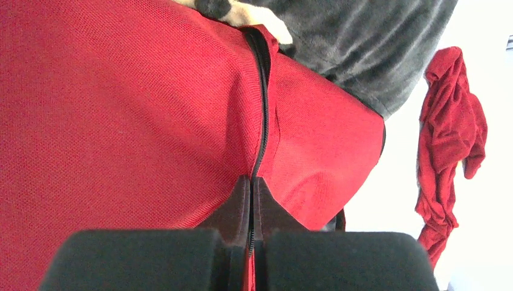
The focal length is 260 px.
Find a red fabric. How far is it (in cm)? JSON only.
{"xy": [455, 128], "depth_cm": 51.3}
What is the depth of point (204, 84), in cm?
16.9
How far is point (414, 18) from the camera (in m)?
0.224
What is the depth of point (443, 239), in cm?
60.3
